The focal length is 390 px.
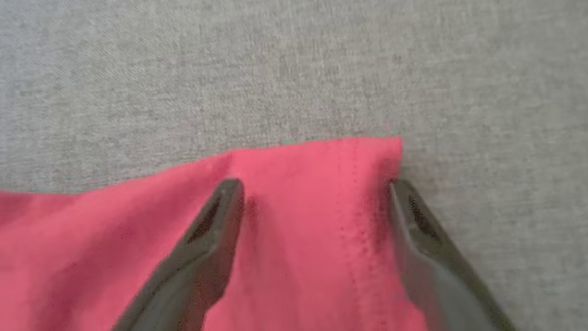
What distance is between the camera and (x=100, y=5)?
15.4 centimetres

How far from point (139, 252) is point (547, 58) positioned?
0.153m

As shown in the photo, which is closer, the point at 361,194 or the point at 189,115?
the point at 361,194

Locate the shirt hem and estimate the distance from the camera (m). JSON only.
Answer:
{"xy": [348, 158], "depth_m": 0.120}

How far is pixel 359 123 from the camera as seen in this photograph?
0.430 ft

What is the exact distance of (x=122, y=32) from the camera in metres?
0.150

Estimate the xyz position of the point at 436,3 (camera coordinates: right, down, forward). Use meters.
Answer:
(0.051, -0.058, 0.135)

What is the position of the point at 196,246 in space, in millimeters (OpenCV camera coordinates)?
(-22, 18, 87)

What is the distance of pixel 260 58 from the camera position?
5.51 inches

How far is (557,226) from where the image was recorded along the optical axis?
0.119m

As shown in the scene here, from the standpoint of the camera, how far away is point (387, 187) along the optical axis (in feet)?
0.361

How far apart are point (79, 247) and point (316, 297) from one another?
79mm

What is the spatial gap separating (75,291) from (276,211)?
2.85 inches

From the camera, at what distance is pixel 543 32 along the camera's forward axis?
5.07 inches

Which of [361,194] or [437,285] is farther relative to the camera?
[361,194]

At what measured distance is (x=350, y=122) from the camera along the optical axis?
0.431 feet

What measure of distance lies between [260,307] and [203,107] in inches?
2.79
